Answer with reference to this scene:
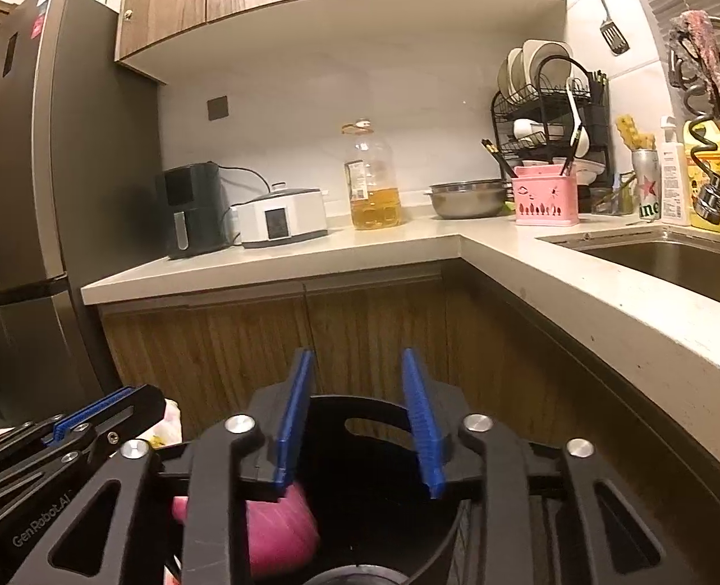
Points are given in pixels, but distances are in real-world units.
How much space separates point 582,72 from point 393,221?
0.78 meters

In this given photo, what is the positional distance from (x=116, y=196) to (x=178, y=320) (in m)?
0.53

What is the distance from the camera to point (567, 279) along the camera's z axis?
11.20 inches

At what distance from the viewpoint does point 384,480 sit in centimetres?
30.5

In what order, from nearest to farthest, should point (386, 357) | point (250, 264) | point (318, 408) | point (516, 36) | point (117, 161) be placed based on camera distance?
point (318, 408) < point (250, 264) < point (386, 357) < point (117, 161) < point (516, 36)

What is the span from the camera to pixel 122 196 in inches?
36.34

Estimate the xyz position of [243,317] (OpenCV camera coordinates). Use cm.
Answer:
(-26.2, 5.7, 75.0)

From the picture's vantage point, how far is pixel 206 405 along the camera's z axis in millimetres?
816

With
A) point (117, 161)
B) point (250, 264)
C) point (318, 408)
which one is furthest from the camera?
point (117, 161)

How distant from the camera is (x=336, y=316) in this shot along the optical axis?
2.443ft

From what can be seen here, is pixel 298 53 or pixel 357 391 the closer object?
pixel 357 391

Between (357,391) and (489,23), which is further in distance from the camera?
(489,23)

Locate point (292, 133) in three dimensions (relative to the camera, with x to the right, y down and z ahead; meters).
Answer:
(-0.245, -0.576, 1.154)

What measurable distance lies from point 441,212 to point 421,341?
1.562 feet

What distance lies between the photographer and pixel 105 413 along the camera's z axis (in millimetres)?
107

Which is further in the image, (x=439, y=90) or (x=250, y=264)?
(x=439, y=90)

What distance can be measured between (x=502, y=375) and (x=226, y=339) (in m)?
0.60

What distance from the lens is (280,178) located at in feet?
3.90

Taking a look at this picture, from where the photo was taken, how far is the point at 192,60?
0.96 metres

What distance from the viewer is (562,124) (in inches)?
30.77

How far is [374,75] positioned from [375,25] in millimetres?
201

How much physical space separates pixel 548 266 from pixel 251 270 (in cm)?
57.0

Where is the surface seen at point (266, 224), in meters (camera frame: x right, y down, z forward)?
(-0.257, -0.187, 0.916)
